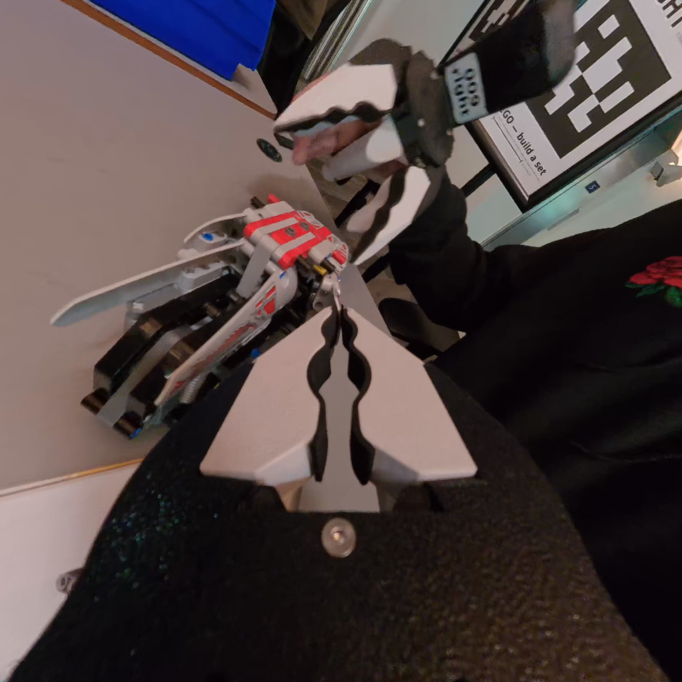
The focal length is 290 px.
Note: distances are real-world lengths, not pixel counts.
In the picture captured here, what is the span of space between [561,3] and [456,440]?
0.247m

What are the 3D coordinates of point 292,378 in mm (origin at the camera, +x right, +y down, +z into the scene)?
(-15, 12, 91)

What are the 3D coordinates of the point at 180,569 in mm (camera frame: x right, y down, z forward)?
(-26, 37, 46)

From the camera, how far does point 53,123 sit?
0.186 meters

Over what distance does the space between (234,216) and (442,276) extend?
30.2 centimetres

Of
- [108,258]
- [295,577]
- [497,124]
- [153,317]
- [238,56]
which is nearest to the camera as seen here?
[295,577]

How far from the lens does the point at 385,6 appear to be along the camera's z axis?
2.568 meters

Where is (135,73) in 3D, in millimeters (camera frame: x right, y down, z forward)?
(-186, -243, 259)

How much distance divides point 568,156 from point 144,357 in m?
0.738

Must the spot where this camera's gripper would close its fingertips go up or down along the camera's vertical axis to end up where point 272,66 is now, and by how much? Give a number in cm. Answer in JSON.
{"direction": "up", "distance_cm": 75.1}

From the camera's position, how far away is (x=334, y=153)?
0.843 feet

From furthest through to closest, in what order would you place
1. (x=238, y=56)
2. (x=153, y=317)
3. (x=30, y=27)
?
(x=238, y=56), (x=30, y=27), (x=153, y=317)

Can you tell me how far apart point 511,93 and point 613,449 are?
282 mm

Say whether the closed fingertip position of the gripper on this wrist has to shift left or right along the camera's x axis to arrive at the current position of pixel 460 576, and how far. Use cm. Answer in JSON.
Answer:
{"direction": "right", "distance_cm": 1.9}

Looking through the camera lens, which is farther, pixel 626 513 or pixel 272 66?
pixel 272 66

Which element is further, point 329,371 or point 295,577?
point 329,371

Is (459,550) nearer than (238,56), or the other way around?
(459,550)

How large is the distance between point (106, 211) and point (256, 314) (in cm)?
14.2

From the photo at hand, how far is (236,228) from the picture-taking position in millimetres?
142

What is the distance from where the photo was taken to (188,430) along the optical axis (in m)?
0.074

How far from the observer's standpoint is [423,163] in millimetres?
237

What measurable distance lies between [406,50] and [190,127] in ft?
0.674

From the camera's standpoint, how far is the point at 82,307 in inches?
3.57

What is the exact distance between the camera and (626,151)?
117.66 inches

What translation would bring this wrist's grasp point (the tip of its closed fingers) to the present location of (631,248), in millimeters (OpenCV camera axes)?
(293, -79, 136)

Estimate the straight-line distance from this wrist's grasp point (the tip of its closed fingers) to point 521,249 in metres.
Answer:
0.361

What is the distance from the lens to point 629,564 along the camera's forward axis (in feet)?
0.696
